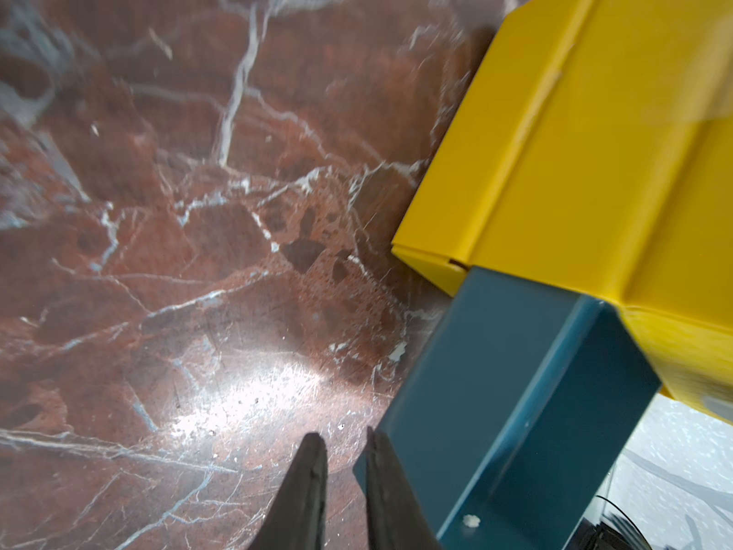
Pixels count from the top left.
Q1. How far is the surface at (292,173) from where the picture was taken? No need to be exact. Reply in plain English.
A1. Judging by eye, the surface at (292,173) is 20cm from the camera.

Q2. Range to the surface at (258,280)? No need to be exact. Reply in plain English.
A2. Seen from the camera, the surface at (258,280) lies at a depth of 20cm.

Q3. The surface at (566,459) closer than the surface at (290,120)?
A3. no

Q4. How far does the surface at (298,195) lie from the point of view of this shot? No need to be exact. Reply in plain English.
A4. The z-distance from the camera to the surface at (298,195) is 20cm.

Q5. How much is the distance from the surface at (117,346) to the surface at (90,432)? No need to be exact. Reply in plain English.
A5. In the real scene, the surface at (117,346) and the surface at (90,432) are separated by 5cm, point to point.

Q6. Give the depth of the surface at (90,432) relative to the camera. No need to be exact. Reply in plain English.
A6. The surface at (90,432) sits 16cm from the camera.

